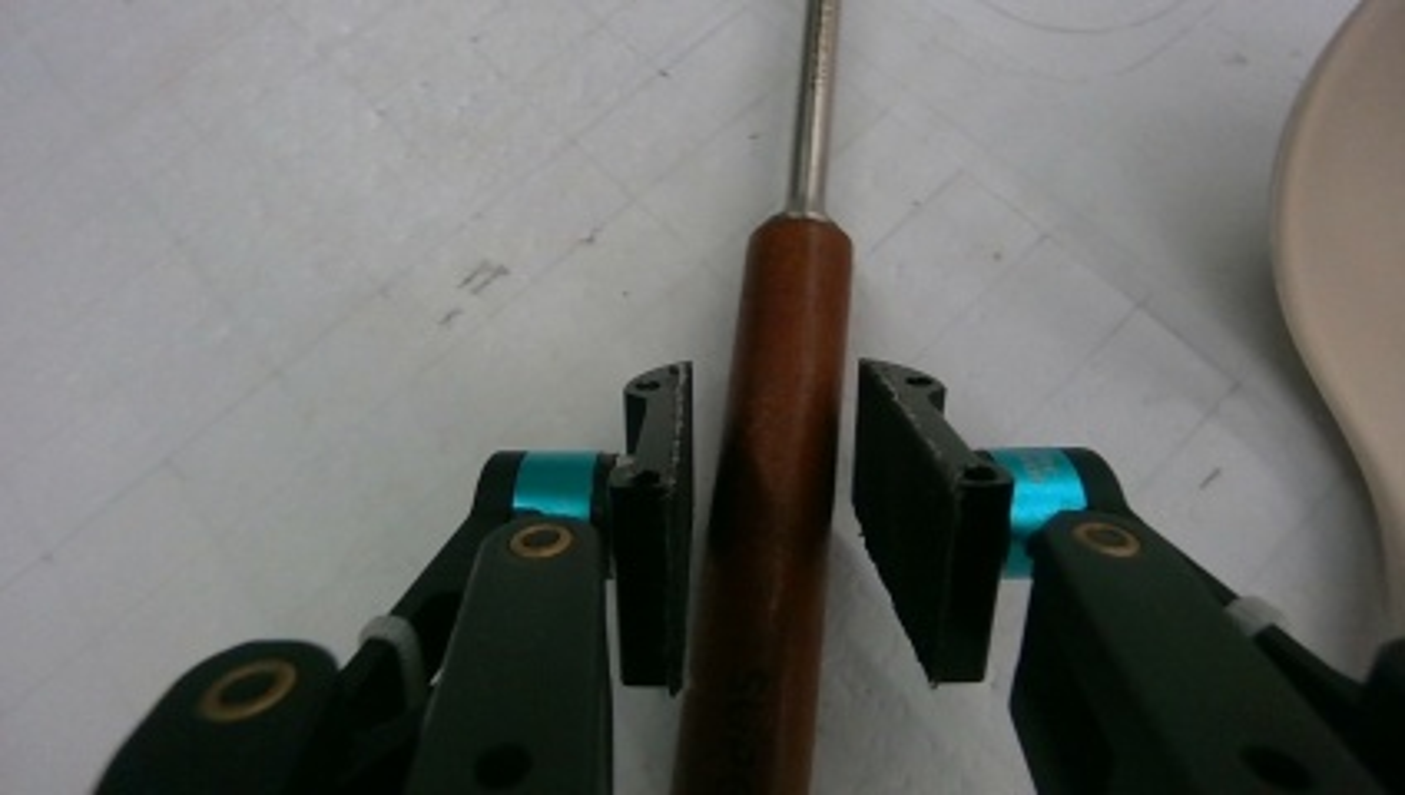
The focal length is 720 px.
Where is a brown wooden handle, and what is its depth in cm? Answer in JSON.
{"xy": [757, 634], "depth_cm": 8.2}
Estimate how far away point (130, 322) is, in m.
0.14
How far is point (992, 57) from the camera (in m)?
0.14
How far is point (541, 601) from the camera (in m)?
0.06
